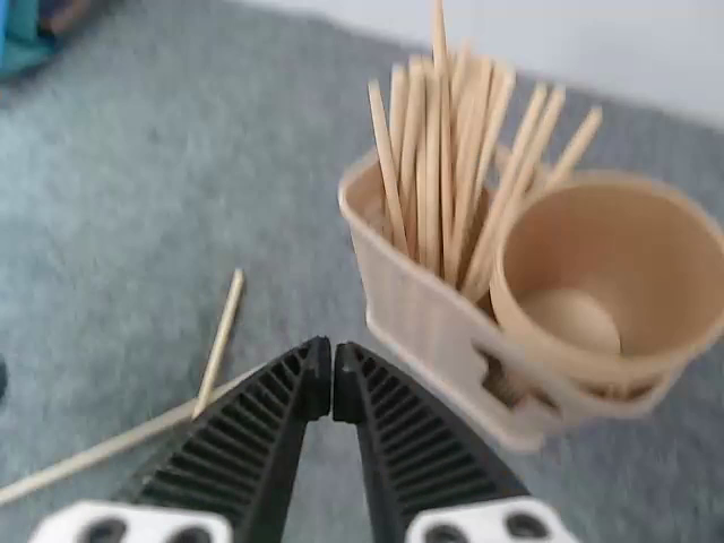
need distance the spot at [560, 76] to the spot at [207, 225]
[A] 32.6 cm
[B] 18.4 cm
A
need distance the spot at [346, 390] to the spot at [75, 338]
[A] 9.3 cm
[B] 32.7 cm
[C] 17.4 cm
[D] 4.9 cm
B
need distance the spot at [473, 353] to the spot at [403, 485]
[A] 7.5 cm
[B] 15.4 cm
B
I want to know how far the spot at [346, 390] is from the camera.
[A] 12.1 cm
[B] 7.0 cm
A
